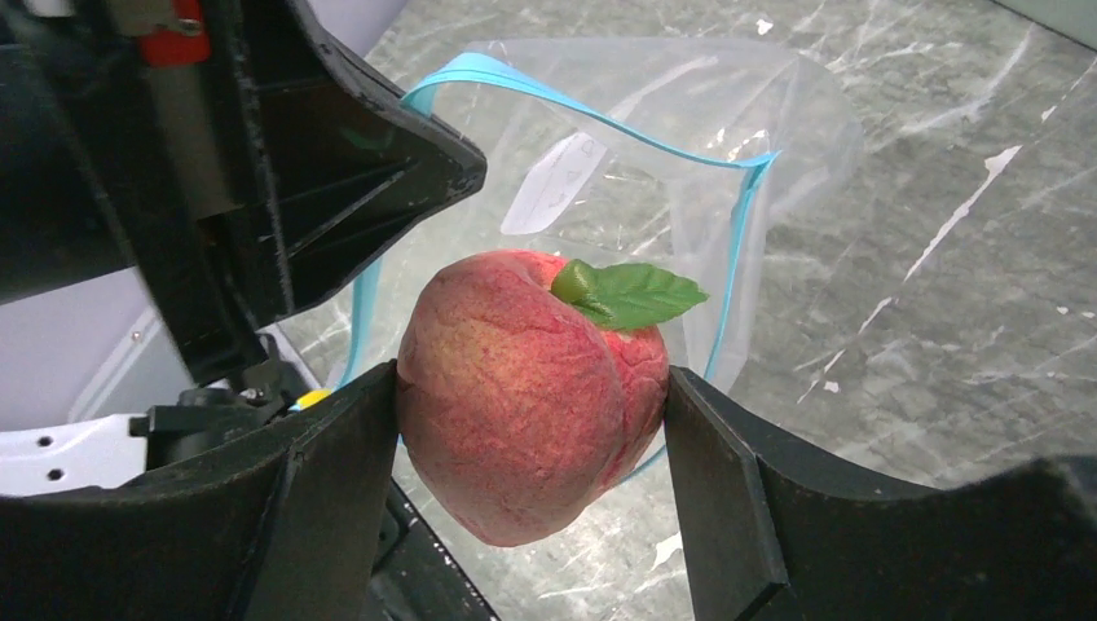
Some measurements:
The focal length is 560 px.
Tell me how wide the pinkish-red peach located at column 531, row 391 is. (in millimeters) 61 millimeters.
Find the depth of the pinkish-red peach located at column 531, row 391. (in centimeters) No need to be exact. 11 centimeters.
